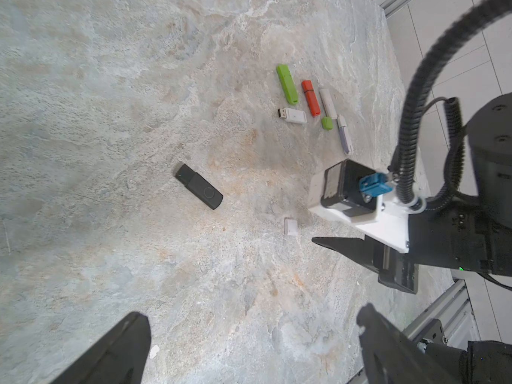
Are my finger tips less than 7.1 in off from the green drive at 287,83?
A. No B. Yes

A.

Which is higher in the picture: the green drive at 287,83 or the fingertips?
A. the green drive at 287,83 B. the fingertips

A.

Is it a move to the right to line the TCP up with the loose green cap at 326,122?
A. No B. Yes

B.

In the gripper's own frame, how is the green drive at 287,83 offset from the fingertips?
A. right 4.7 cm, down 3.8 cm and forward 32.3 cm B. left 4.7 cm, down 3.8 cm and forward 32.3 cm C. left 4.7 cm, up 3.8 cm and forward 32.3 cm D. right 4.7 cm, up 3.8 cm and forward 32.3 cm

D.

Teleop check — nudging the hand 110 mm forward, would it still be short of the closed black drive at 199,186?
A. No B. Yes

B.

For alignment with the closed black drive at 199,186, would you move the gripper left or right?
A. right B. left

B.

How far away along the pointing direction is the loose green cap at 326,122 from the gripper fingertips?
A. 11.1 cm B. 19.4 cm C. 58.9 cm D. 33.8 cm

D.

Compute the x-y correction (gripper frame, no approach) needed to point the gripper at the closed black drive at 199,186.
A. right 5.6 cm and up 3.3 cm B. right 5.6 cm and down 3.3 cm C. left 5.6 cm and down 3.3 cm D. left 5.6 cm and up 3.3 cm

C.

